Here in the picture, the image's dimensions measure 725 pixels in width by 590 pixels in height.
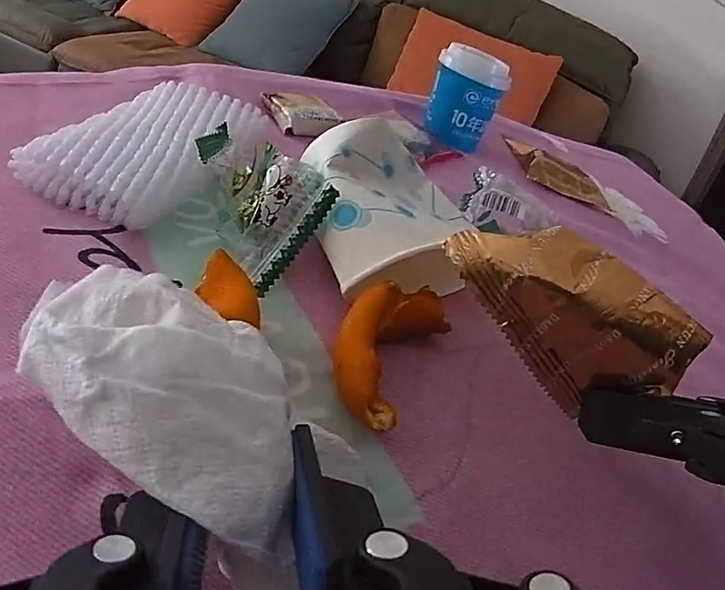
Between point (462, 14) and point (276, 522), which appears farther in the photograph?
point (462, 14)

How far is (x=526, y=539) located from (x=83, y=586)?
136 mm

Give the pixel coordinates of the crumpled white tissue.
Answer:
(162, 390)

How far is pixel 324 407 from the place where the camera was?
16.8cm

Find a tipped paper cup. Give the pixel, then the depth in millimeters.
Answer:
(380,207), 213 millimeters

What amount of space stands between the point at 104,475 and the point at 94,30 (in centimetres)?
183.8

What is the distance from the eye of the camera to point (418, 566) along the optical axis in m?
0.076

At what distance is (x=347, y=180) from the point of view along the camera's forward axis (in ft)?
0.714

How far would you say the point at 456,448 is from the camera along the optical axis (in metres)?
0.175

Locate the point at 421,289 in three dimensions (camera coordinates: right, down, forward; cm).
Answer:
(2.3, -0.2, 21.1)

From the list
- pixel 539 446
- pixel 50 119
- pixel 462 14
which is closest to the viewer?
pixel 539 446

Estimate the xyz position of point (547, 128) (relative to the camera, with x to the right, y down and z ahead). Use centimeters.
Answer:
(51.9, -44.3, 135.7)

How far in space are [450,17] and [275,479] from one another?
1.634 meters

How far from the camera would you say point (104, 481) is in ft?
0.390

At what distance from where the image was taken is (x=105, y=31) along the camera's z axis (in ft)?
4.890

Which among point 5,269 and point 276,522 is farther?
point 5,269

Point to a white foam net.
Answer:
(135, 145)

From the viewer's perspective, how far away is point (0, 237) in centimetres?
17.0

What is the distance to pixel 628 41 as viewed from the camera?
1440 mm
